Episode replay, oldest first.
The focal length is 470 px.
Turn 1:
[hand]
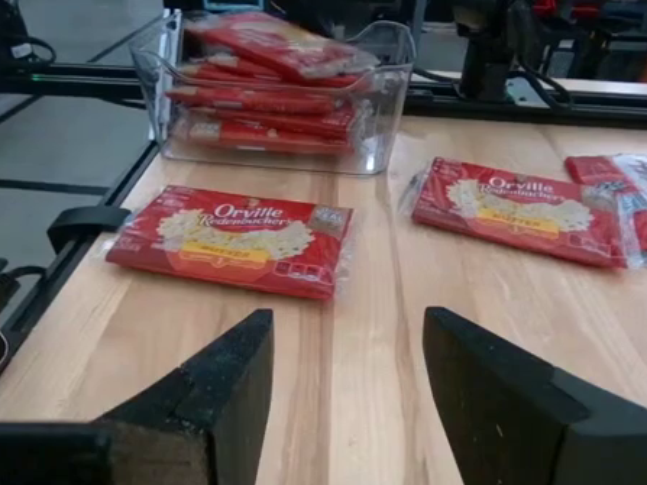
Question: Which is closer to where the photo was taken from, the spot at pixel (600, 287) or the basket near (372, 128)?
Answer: the spot at pixel (600, 287)

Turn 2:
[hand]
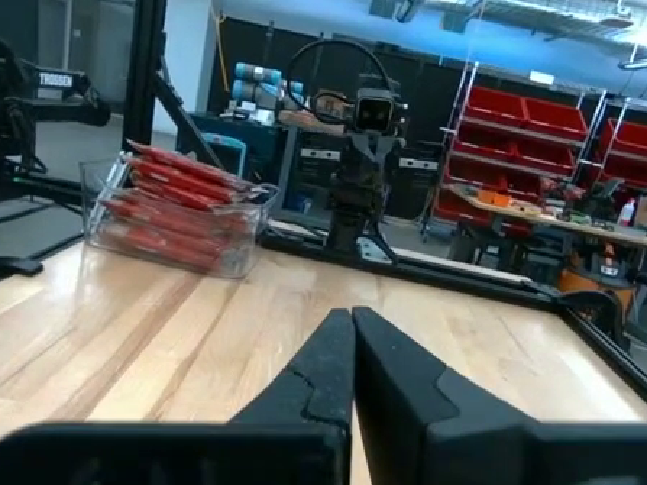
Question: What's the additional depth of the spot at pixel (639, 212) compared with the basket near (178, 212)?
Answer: about 2477 mm

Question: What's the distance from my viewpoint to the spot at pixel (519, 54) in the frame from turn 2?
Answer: about 4267 mm

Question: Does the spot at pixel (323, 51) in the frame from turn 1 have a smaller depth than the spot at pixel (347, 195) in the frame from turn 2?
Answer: yes

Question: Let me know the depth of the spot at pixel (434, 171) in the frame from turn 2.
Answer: about 593 mm

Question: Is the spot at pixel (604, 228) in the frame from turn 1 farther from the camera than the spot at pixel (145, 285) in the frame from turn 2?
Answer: no

